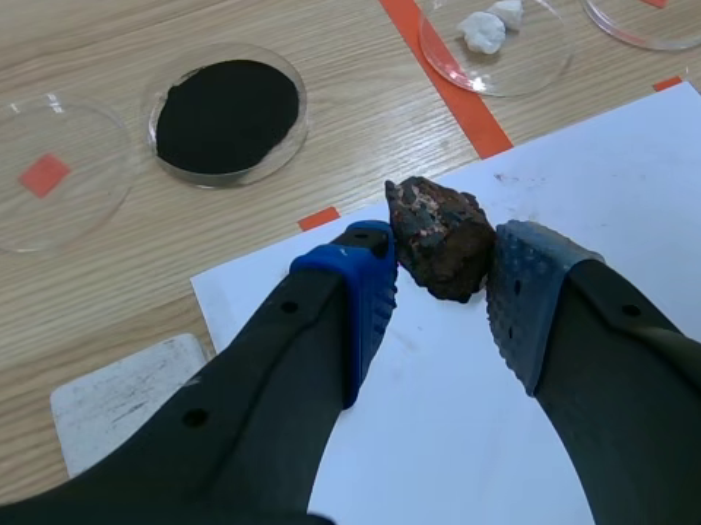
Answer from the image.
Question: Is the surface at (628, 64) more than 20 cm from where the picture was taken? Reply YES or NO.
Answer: YES

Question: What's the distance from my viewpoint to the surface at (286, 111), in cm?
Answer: 31.2 cm from the camera.

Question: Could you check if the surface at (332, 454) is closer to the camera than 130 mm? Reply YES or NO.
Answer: NO

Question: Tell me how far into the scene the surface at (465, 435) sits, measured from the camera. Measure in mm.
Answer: It's roughly 240 mm from the lens.

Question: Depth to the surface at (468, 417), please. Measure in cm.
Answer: I'd estimate 24.3 cm.

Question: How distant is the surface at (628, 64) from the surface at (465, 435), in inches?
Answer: I get 9.4 in.

